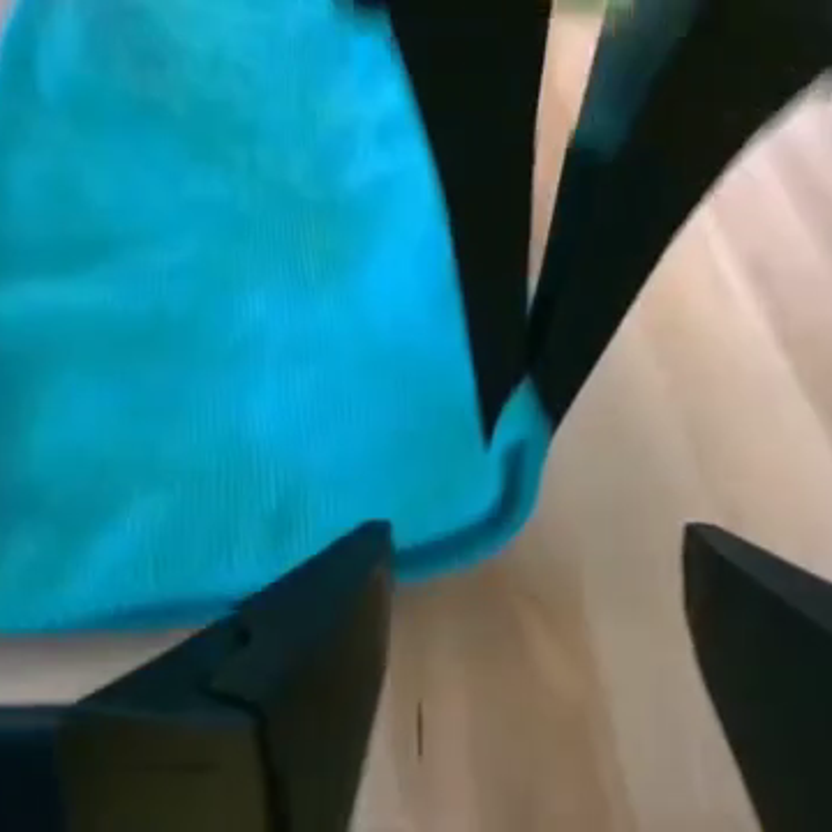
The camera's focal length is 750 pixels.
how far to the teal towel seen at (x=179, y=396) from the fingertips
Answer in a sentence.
The distance from the fingertips to the teal towel seen at (x=179, y=396) is 96mm.
